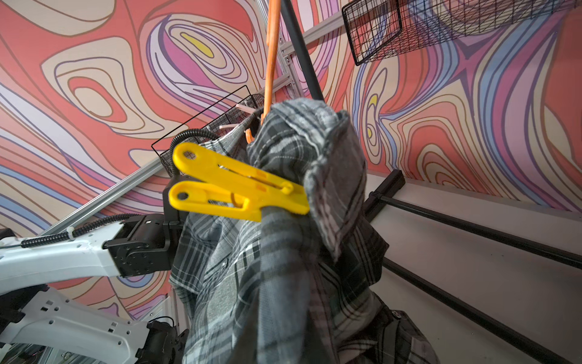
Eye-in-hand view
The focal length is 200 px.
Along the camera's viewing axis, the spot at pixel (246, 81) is 72.1 cm out.
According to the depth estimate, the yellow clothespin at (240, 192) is 8.3 cm from the camera.
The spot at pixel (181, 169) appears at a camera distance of 7.7 cm.
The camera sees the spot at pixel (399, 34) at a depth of 46.1 cm.
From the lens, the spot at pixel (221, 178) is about 8.0 cm away.
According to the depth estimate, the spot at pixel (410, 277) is 39.8 cm from the camera.
